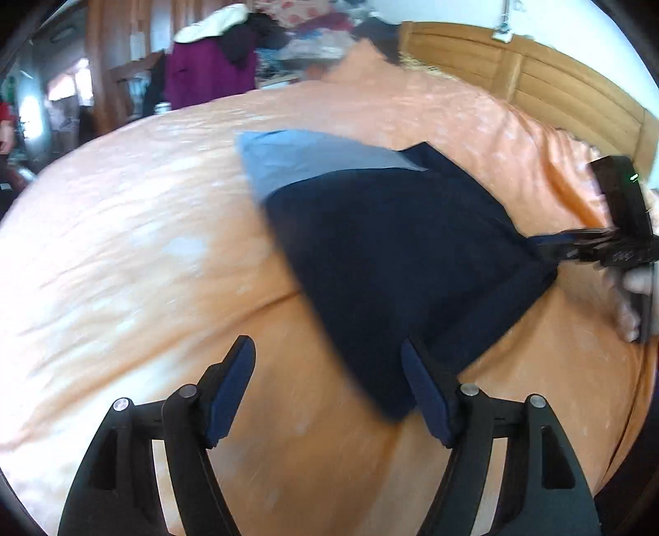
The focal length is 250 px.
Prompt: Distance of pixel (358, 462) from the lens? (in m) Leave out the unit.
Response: 0.104

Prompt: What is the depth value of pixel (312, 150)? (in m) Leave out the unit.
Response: 0.268

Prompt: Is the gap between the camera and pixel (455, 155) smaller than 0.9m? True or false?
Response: true

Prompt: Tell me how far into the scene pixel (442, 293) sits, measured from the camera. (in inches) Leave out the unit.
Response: 5.4

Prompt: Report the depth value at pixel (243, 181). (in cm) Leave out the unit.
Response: 27.8

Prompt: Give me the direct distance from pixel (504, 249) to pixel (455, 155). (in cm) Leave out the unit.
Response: 29.7

